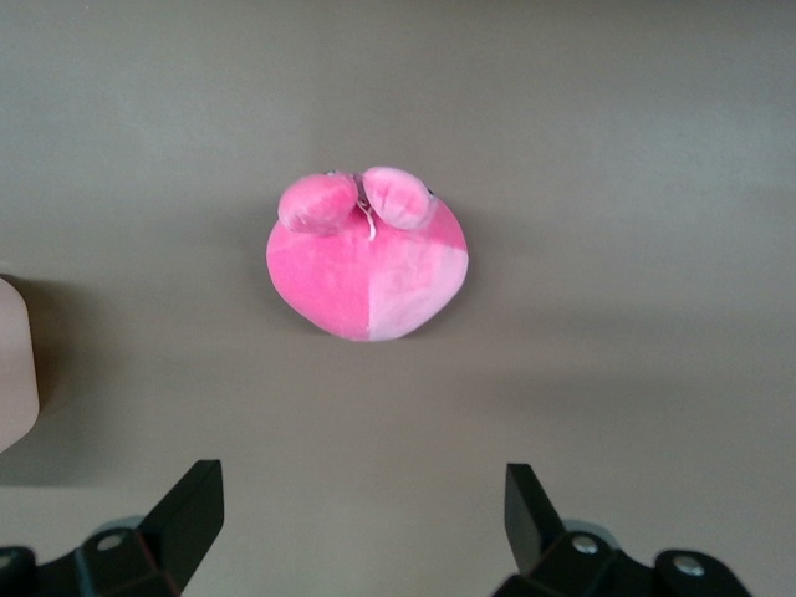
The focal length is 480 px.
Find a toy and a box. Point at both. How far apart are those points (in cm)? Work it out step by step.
Toy: at (368, 254), depth ≈ 37.1 cm
Box: at (13, 373), depth ≈ 48.7 cm
Gap across the image ≈ 38.8 cm
Depth gap = 48.7 - 37.1 = 11.6 cm
Straight-line distance = sqrt(gap across the image^2 + depth gap^2) = sqrt(38.8^2 + 11.6^2) = 40.5 cm
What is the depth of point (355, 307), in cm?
39.8
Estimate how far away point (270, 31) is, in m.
0.47
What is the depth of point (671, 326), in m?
0.54
